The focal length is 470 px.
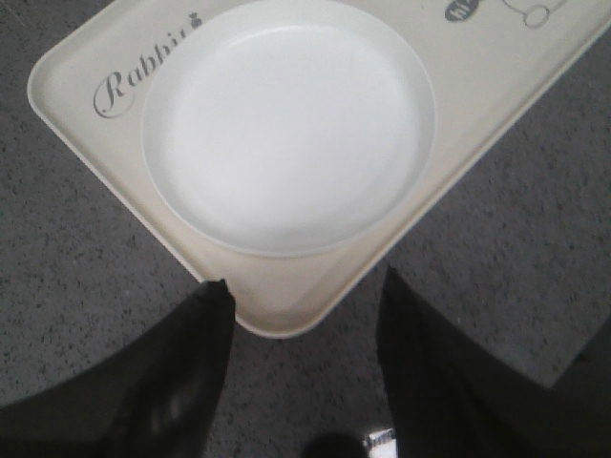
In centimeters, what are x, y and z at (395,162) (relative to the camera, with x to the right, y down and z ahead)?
(5.6, -2.8, 29.6)

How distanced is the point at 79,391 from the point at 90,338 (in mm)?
229

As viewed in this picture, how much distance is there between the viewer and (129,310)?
278 millimetres

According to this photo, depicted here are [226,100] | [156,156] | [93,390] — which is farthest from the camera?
[226,100]

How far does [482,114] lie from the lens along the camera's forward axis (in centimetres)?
30.7

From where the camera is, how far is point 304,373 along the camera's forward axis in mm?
262

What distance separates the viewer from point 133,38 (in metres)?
0.34

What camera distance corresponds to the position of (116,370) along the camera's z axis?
0.249 feet

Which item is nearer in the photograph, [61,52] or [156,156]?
[156,156]

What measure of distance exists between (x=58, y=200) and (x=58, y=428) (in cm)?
27.5

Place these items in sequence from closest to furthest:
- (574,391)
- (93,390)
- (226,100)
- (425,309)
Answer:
(93,390) < (425,309) < (574,391) < (226,100)

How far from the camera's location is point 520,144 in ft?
0.98

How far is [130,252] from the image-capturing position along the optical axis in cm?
28.9

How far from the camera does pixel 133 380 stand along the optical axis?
7.3cm

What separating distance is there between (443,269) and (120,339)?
0.19 metres

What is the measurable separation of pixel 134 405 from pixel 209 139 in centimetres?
25.4

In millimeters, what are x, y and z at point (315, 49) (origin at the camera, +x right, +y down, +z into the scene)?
(6, -111, 327)

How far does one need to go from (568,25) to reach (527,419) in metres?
0.34

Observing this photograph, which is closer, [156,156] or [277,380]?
[277,380]

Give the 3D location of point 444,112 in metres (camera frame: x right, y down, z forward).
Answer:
(0.091, -0.063, 0.309)

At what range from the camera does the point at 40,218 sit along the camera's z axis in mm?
299

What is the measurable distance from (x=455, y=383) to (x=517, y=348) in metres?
0.21

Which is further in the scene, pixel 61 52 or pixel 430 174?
pixel 61 52
